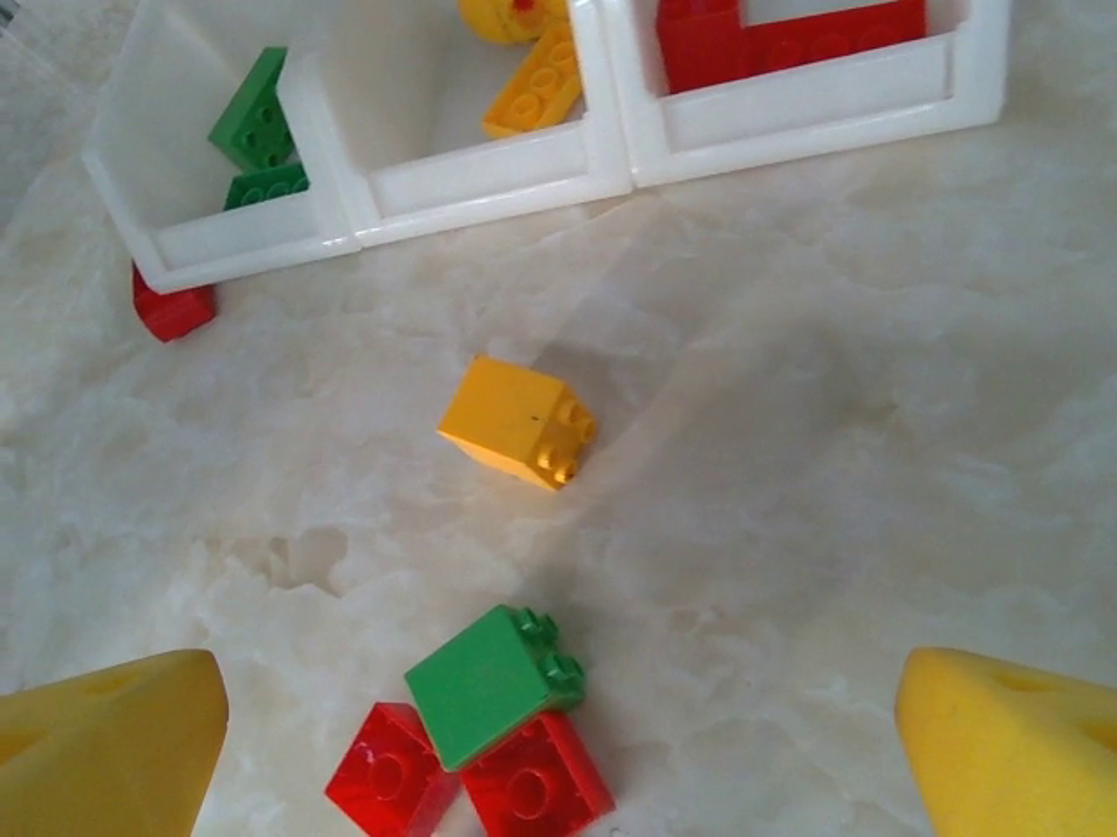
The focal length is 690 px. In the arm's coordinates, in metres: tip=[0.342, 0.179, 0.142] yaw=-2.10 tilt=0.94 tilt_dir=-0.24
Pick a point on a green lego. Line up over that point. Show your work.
Green lego: at (501, 672)
Where the gripper would land: (718, 718)
Offset right in the picture ≈ -0.056 m
Offset up in the picture ≈ 0.012 m
Picture right, in the arm's axes = (cos(yaw), sin(yaw)) = (cos(-2.10), sin(-2.10)) = (-0.505, -0.863)
Picture up, in the arm's axes = (-sin(yaw), cos(yaw)) = (0.863, -0.505)
Move = offset right × picture right + offset up × picture up = -0.056 × (-0.505, -0.863) + 0.012 × (0.863, -0.505) = (0.039, 0.042) m
New position = tip + move = (0.342, 0.179) + (0.039, 0.042) = (0.381, 0.221) m
Length of the move = √(0.039² + 0.042²) = 0.057 m
Already lined up (within 0.02 m)? 0.057 ≥ 0.02, so no
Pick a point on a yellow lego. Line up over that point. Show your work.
Yellow lego: at (517, 419)
Where the gripper would land: (718, 718)
Offset right in the picture ≈ -0.053 m
Offset up in the picture ≈ 0.092 m
Picture right, in the arm's axes = (cos(yaw), sin(yaw)) = (cos(-2.10), sin(-2.10)) = (-0.505, -0.863)
Picture up, in the arm's axes = (-sin(yaw), cos(yaw)) = (0.863, -0.505)
Move = offset right × picture right + offset up × picture up = -0.053 × (-0.505, -0.863) + 0.092 × (0.863, -0.505) = (0.106, -0.001) m
New position = tip + move = (0.342, 0.179) + (0.106, -0.001) = (0.448, 0.178) m
Length of the move = √(0.106² + (-0.001)²) = 0.106 m
Already lined up (within 0.02 m)? 0.106 ≥ 0.02, so no
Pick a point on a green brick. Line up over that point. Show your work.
Green brick: at (269, 183)
Where the gripper would land: (718, 718)
Offset right in the picture ≈ -0.194 m
Offset up in the picture ≈ 0.251 m
Picture right, in the arm's axes = (cos(yaw), sin(yaw)) = (cos(-2.10), sin(-2.10)) = (-0.505, -0.863)
Picture up, in the arm's axes = (-sin(yaw), cos(yaw)) = (0.863, -0.505)
Move = offset right × picture right + offset up × picture up = -0.194 × (-0.505, -0.863) + 0.251 × (0.863, -0.505) = (0.315, 0.041) m
New position = tip + move = (0.342, 0.179) + (0.315, 0.041) = (0.657, 0.220) m
Length of the move = √(0.315² + 0.041²) = 0.318 m
Already lined up (within 0.02 m)? 0.318 ≥ 0.02, so no
